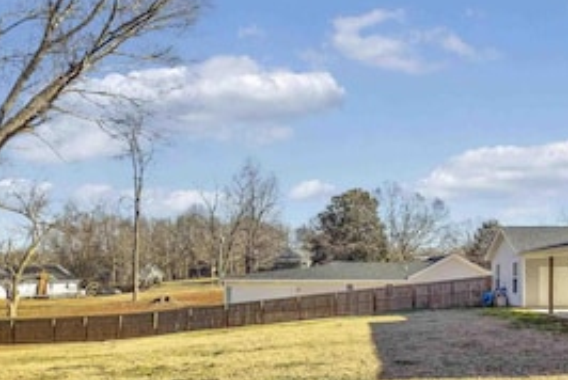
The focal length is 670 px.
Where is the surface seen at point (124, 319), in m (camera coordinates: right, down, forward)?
(-6.85, 5.75, 29.17)

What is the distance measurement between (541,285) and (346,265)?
1391cm

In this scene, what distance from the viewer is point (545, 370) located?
408 inches

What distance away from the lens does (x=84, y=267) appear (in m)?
70.9

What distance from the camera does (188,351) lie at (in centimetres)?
1721

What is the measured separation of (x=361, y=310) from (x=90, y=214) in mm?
43582

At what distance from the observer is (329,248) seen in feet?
185

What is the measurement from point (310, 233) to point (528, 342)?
1946 inches

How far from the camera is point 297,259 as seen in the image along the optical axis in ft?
223

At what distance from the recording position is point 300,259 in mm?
67673

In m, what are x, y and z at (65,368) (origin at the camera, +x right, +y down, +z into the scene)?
(-4.66, 3.89, 14.36)

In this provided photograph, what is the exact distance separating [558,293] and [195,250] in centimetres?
5127

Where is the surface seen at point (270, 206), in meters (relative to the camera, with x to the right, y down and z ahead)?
(-1.15, 1.81, 63.99)

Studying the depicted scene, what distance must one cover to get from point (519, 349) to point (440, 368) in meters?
2.86

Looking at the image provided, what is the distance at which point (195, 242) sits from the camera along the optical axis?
240ft

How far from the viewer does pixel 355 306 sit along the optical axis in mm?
30818

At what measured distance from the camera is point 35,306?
49.9 m

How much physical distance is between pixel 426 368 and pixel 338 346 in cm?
462
